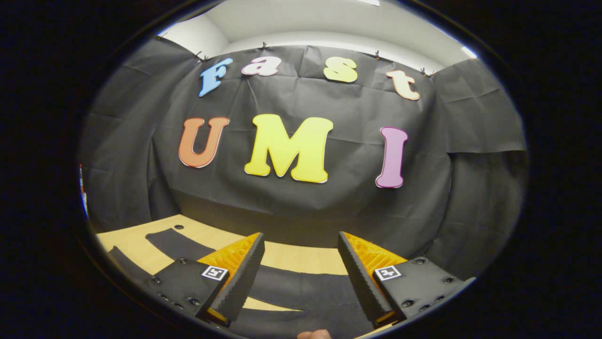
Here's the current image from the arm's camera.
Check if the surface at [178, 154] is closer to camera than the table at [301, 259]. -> no
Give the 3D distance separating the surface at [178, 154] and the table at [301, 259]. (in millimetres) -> 860 millimetres
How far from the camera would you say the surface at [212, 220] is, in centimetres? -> 64.3 centimetres
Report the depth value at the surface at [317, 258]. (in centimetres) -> 54.1 centimetres
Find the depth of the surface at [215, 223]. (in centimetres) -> 64.9 centimetres
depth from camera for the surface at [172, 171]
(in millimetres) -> 615 millimetres
